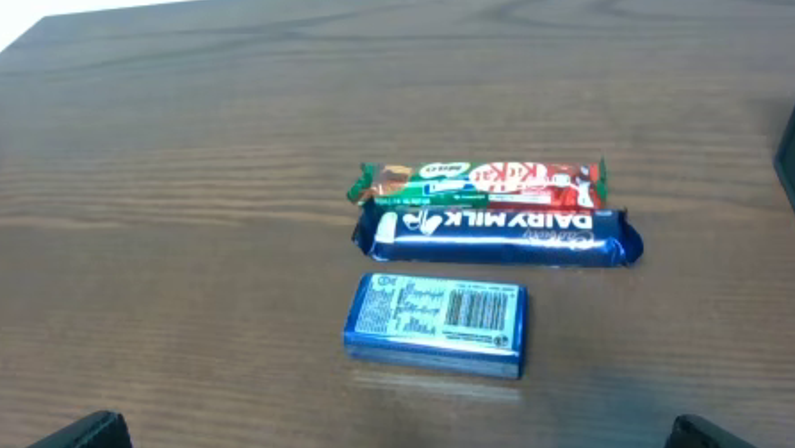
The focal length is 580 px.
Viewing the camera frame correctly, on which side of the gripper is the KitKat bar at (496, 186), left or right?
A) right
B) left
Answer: A
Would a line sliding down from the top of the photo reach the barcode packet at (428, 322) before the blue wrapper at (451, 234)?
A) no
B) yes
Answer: A
